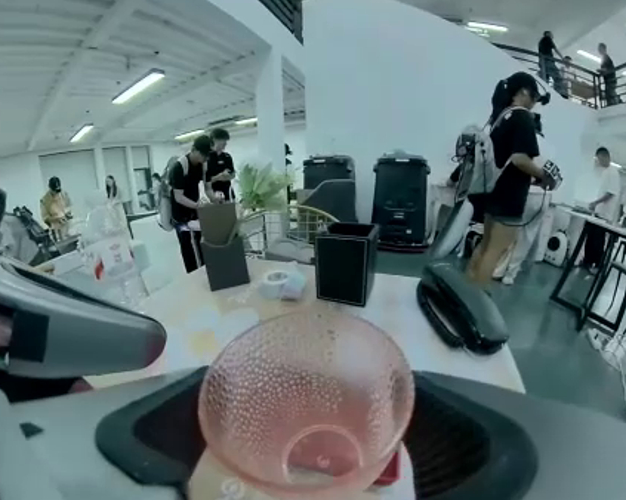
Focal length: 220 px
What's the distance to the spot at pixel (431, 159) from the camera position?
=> 8.4 feet
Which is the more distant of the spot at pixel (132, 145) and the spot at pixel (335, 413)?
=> the spot at pixel (132, 145)
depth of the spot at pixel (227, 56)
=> 7.6 feet
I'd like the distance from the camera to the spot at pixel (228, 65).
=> 8.2 feet
